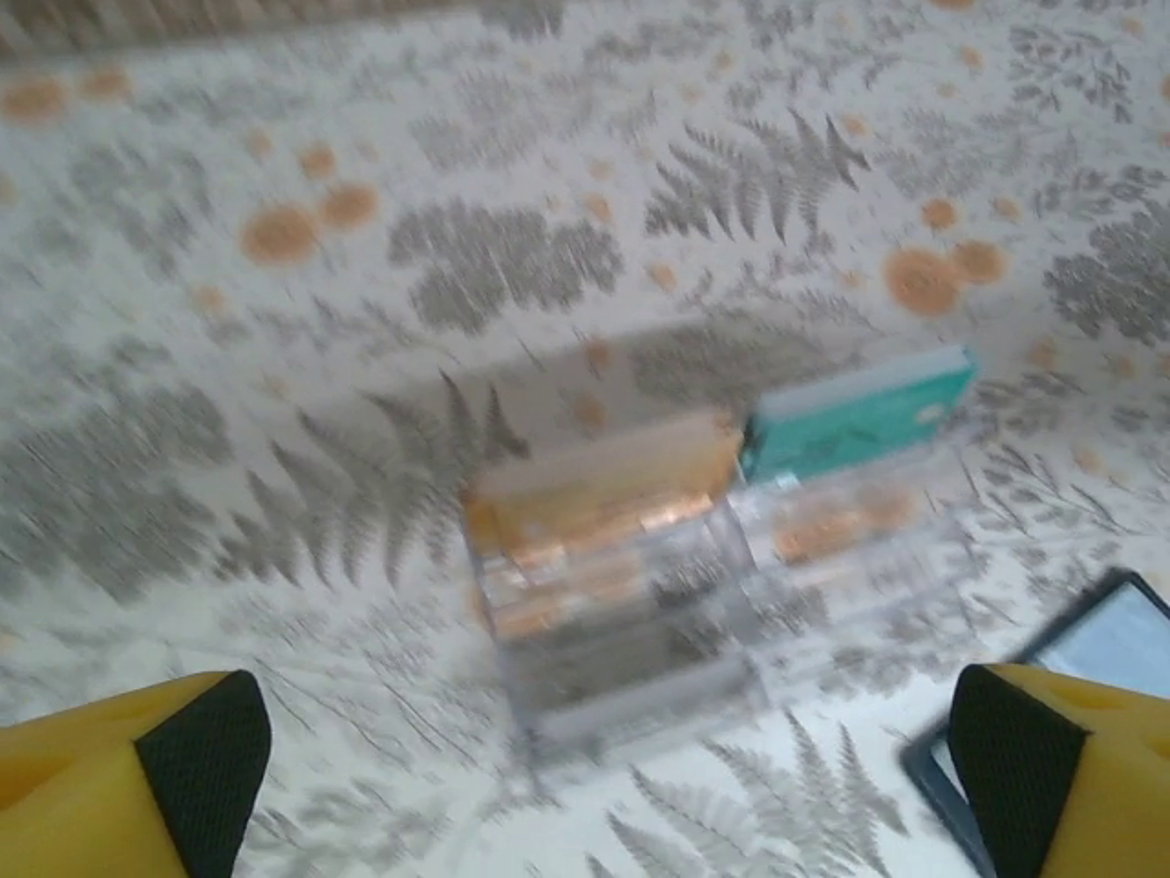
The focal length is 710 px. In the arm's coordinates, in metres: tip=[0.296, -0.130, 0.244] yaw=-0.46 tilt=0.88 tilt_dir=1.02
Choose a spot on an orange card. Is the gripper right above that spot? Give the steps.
Orange card: at (595, 494)
Where the gripper would land: (549, 738)
Error right in the picture ≈ 0.012 m
Error up in the picture ≈ 0.073 m
Picture right, in the arm's axes = (cos(yaw), sin(yaw)) = (cos(-0.46), sin(-0.46)) = (0.896, -0.444)
Picture up, in the arm's axes = (-sin(yaw), cos(yaw)) = (0.444, 0.896)
Move = error right × picture right + error up × picture up = 0.012 × (0.896, -0.444) + 0.073 × (0.444, 0.896) = (0.043, 0.060) m
Goal = tip + move = (0.296, -0.130) + (0.043, 0.060) = (0.339, -0.070) m
Distance to move = √(0.043² + 0.060²) = 0.074 m
Lined up (within 0.02 m)? 0.074 ≥ 0.02, so no
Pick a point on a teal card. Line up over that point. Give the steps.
Teal card: at (860, 412)
Where the gripper would land: (549, 738)
Error right in the picture ≈ 0.106 m
Error up in the picture ≈ 0.104 m
Picture right, in the arm's axes = (cos(yaw), sin(yaw)) = (cos(-0.46), sin(-0.46)) = (0.896, -0.444)
Picture up, in the arm's axes = (-sin(yaw), cos(yaw)) = (0.444, 0.896)
Move = error right × picture right + error up × picture up = 0.106 × (0.896, -0.444) + 0.104 × (0.444, 0.896) = (0.141, 0.046) m
Goal = tip + move = (0.296, -0.130) + (0.141, 0.046) = (0.437, -0.084) m
Distance to move = √(0.141² + 0.046²) = 0.148 m
Lined up to begin with (within 0.02 m)? 0.148 ≥ 0.02, so no
